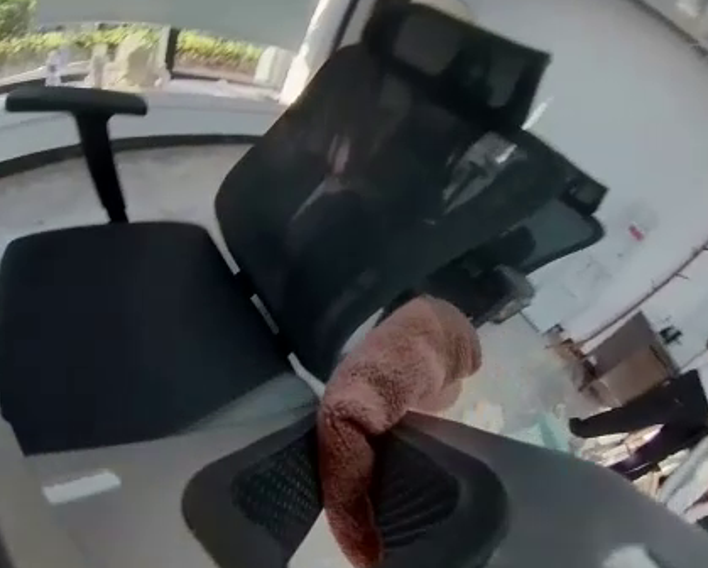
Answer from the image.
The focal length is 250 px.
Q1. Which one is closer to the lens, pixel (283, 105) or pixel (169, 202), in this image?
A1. pixel (169, 202)

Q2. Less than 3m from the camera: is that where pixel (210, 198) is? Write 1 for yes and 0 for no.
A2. 1

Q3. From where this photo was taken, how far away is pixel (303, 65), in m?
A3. 1.57m

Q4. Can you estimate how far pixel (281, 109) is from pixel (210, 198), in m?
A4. 1.01m

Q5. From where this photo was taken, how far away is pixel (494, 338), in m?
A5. 1.51m

